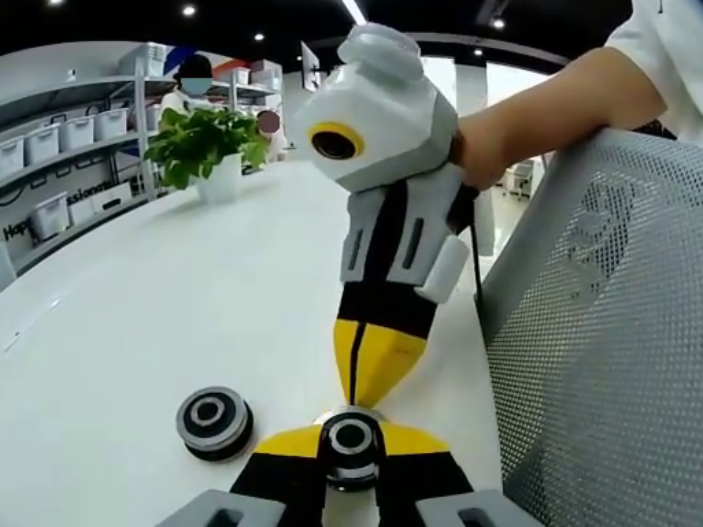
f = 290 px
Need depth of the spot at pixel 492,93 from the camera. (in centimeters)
~443.4 cm.
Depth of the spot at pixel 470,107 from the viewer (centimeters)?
~468.5 cm.
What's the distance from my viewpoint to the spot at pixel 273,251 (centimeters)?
~36.6 cm.
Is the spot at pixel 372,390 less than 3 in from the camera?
No.
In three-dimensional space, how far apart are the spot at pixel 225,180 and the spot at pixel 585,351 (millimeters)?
~824 mm.
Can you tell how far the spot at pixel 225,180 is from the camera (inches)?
~28.6 in.
